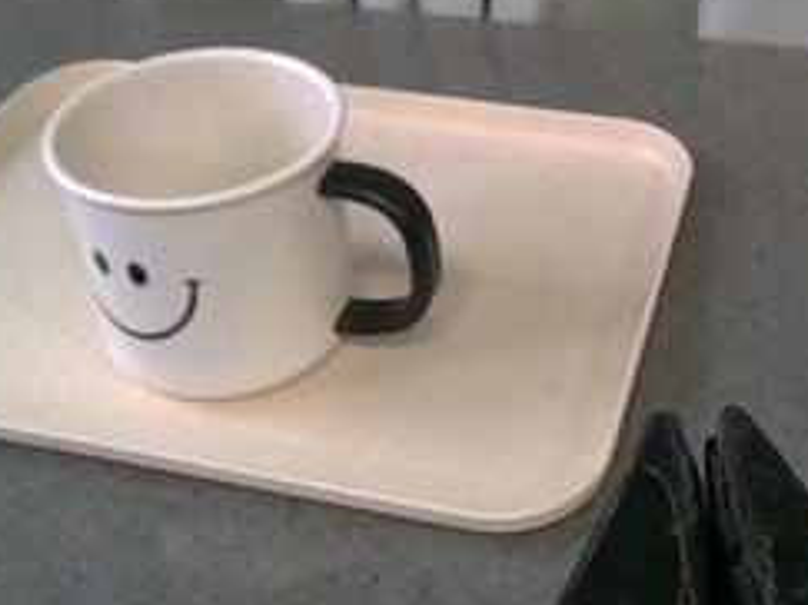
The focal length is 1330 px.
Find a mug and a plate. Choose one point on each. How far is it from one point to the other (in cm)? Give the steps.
Mug: pixel (204, 227), depth ≈ 39.3 cm
Plate: pixel (477, 420), depth ≈ 44.0 cm
Offset across the image ≈ 10.2 cm
Depth offset = 44.0 - 39.3 = 4.7 cm
Straight-line distance = sqrt(offset across the image^2 + depth offset^2) = sqrt(10.2^2 + 4.7^2) = 11.2 cm
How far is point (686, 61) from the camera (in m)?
0.66
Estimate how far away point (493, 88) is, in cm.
63.4
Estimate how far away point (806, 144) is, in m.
0.59
